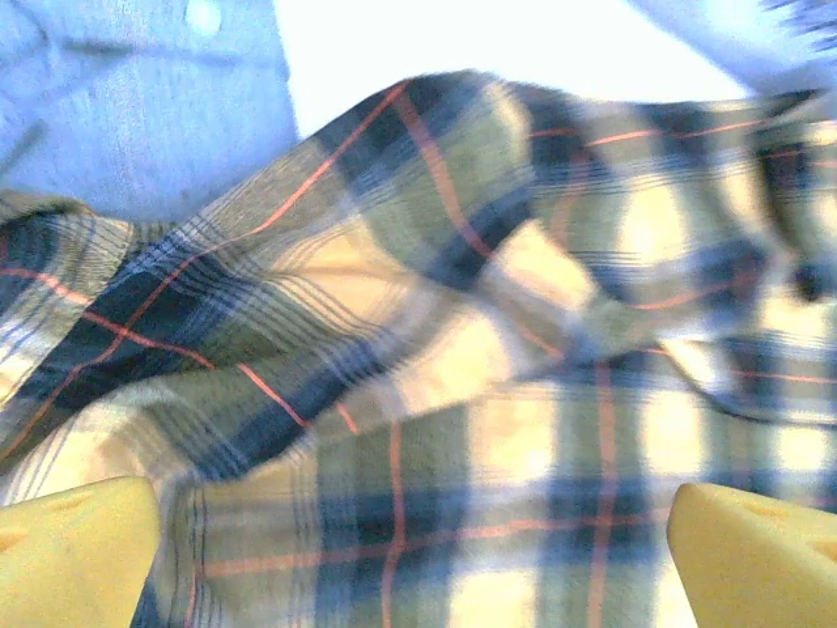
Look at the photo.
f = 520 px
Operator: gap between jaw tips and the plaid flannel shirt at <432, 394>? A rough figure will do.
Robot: around 125 millimetres
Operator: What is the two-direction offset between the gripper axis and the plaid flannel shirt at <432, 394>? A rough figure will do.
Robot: 8 millimetres right; 53 millimetres down
